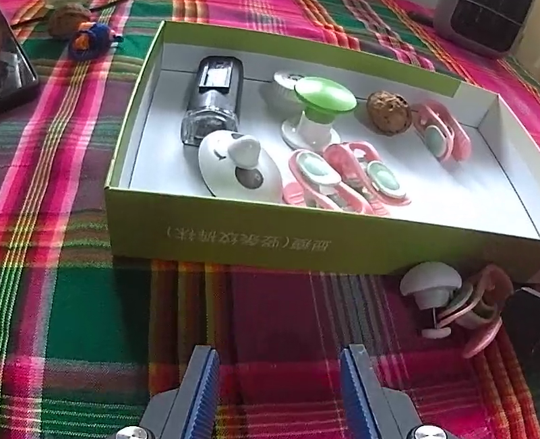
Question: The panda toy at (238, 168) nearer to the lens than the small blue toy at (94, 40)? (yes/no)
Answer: yes

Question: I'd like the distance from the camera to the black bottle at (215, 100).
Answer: Roughly 19.4 centimeters.

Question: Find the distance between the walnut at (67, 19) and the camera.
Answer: 24.0 centimeters from the camera.

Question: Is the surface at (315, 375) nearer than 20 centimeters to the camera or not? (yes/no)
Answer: yes

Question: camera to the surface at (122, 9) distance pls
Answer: Around 30.7 centimeters.

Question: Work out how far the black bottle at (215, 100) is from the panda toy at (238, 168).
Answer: Around 4.9 centimeters, point to point.

